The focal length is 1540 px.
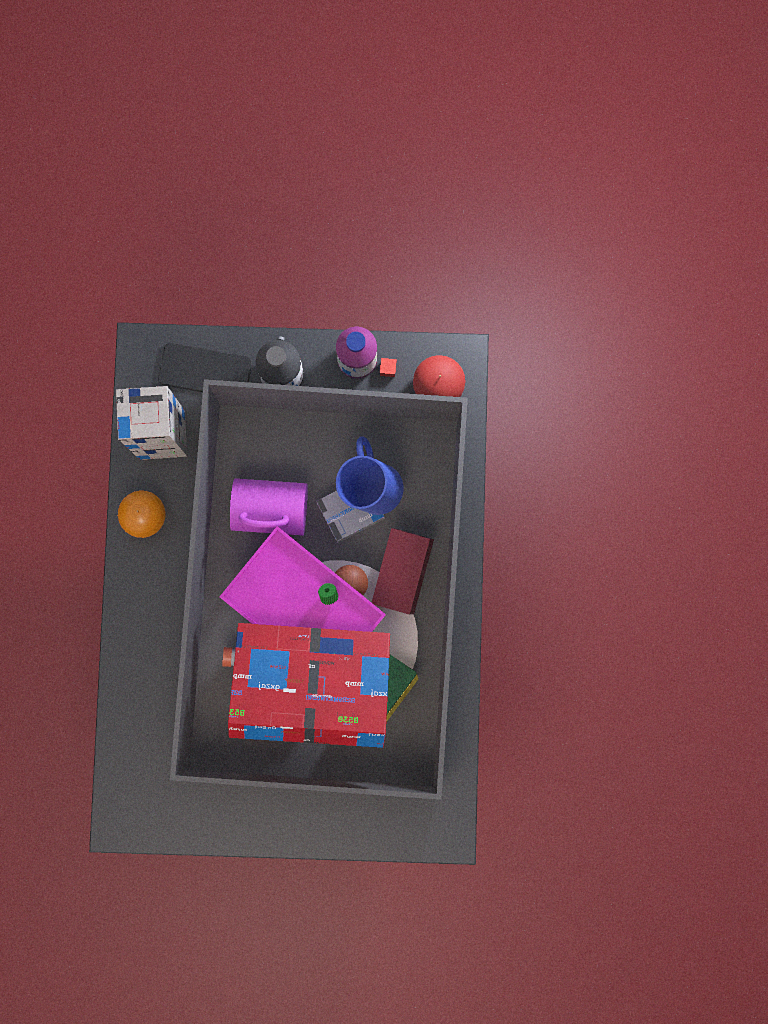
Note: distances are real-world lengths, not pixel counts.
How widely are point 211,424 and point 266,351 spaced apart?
0.143 meters

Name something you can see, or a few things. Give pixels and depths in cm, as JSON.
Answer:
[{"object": "phone", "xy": [200, 366], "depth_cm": 249.7}, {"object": "box", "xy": [309, 685], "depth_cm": 226.6}]

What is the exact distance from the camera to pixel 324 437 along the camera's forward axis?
2.490 m

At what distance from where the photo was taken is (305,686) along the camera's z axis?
2265 mm

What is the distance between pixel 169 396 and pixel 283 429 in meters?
0.244

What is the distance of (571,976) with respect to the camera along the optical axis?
301.4 cm

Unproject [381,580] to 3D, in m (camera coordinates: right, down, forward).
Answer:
(-0.004, 0.107, 2.412)

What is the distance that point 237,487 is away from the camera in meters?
2.405

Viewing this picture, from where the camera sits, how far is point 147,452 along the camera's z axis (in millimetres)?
2421

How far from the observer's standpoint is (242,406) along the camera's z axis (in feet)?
8.187

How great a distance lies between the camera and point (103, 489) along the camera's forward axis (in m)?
3.122

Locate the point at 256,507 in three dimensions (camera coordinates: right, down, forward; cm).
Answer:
(-19.8, -0.7, 239.4)

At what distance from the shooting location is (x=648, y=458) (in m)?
3.131

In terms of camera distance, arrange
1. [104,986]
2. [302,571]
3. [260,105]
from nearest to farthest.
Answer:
[302,571], [104,986], [260,105]

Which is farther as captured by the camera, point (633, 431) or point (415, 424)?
point (633, 431)

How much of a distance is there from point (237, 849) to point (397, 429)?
71.3cm

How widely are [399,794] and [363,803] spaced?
0.180 metres

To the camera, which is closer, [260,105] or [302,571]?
[302,571]
